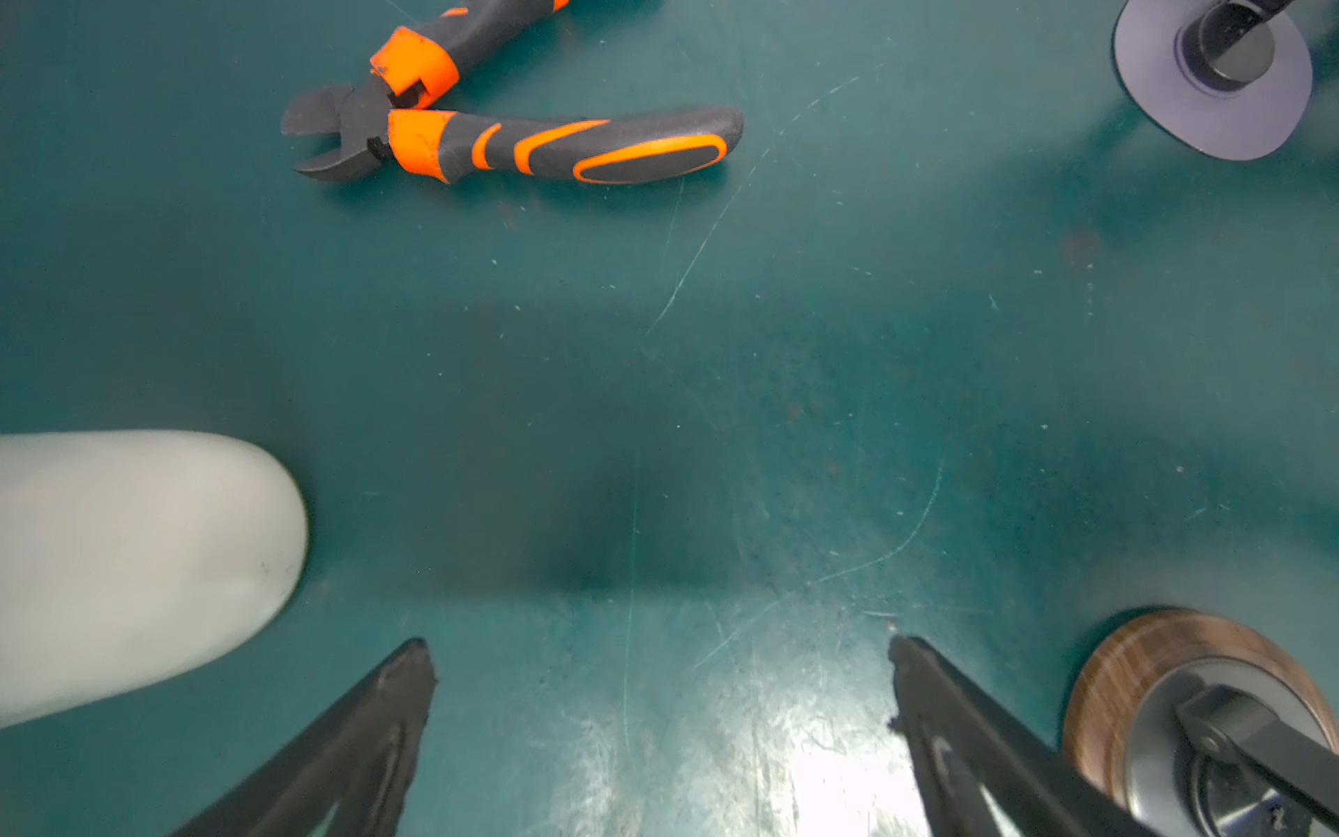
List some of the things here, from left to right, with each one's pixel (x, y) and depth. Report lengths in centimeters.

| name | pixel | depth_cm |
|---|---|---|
| orange black pliers | [383, 118] | 15.7 |
| brown round metal-centered disc | [1107, 695] | 14.9 |

